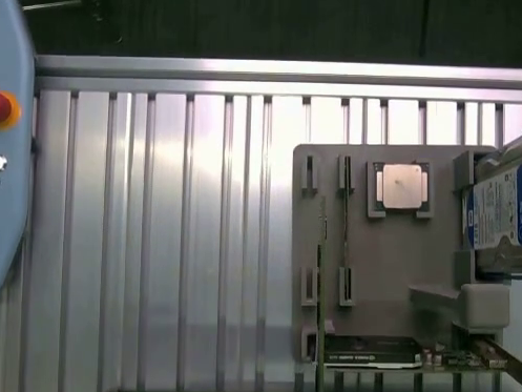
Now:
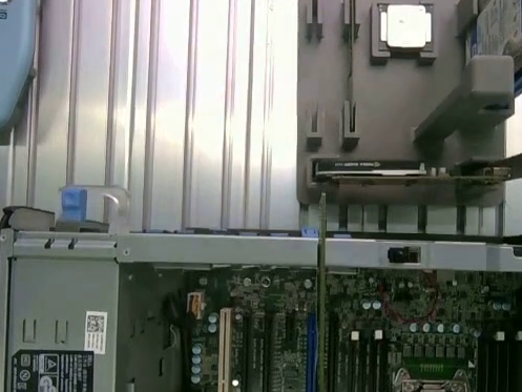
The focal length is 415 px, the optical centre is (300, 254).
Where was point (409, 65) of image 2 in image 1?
[405, 222]
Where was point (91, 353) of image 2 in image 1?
out of view
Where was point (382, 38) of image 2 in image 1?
[378, 198]
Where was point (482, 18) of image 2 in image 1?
[478, 191]
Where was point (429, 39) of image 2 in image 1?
[425, 199]
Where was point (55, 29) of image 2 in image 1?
[48, 184]
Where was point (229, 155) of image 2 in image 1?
[224, 312]
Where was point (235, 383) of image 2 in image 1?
out of view
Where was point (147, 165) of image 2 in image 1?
[141, 322]
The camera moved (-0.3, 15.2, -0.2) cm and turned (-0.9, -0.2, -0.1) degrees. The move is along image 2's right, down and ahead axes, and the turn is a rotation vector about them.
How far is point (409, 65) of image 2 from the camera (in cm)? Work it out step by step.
Same point in image 1: (405, 222)
Lens distortion: small
With the camera's turn undone = (405, 222) rotated by (0.9, 0.2, 0.1) degrees = (407, 216)
Disparity in y = 216 - 65 = 151 px
Pixels from centre = 216 - 254 = -38 px
Depth = (focal length * move down - pixels from centre * move ahead) / disparity = (415 * 15.2 - (-38) * (-0.2)) / 151 = (6308 - 7.6) / 151 = 6300.4 / 151 = 41.7 cm
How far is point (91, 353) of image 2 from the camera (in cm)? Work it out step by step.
Same point in image 1: out of view, so can't triangulate
Depth ~ 25.0 cm
